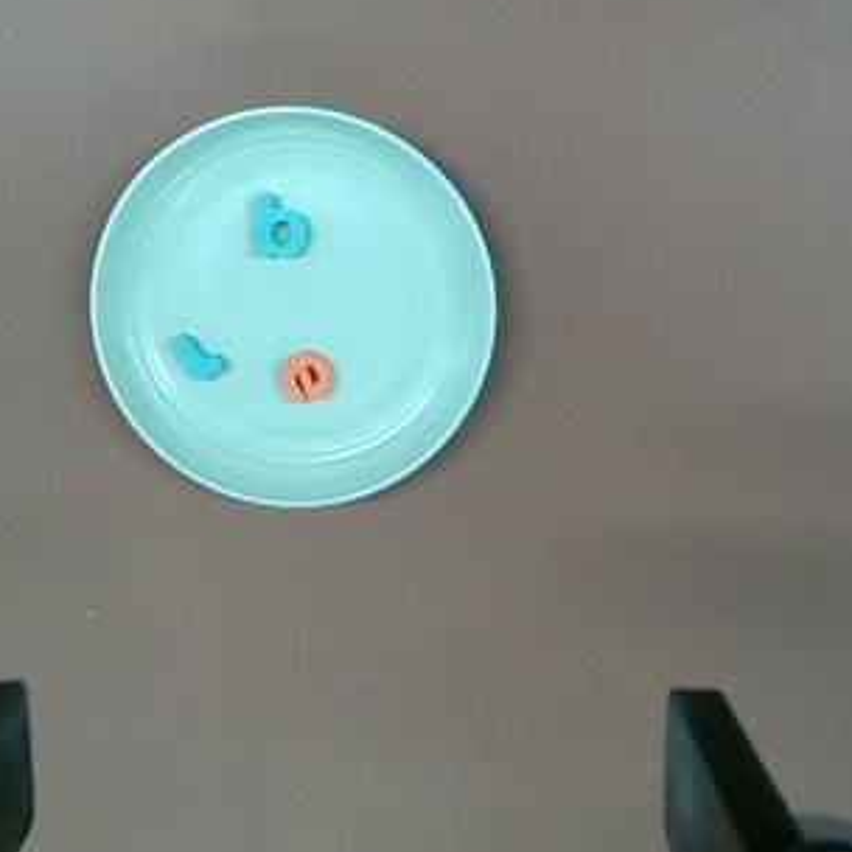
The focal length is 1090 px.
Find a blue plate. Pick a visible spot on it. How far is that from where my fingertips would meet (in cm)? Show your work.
Where the fingertips would meet: at (358, 713), depth ~ 16.4 cm
Blue plate: at (290, 231), depth ~ 54.1 cm
Ahead = object depth - fingertip depth = 54.1 - 16.4 = 37.7 cm
Right of the fingertips ~ -5.9 cm
Down from the fingertips ~ -10.3 cm
Distance = sqrt(ahead**2 + right**2 + down**2) = sqrt(37.7**2 + (-5.9)**2 + (-10.3)**2) = 39.5 cm
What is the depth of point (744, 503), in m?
0.56
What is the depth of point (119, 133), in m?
0.55
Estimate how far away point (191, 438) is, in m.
0.55
